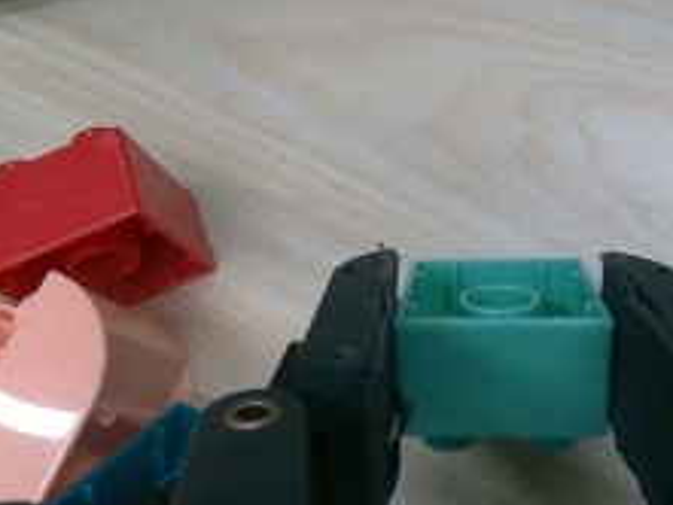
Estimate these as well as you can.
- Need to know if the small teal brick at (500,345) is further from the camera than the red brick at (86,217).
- No.
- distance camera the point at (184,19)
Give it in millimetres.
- 175 mm.
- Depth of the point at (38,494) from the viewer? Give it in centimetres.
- 10.5 cm.
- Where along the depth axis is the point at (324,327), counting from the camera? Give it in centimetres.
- 7.9 cm.
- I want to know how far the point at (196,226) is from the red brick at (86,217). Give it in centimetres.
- 2.8 cm.
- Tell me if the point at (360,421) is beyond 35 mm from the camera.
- Yes.
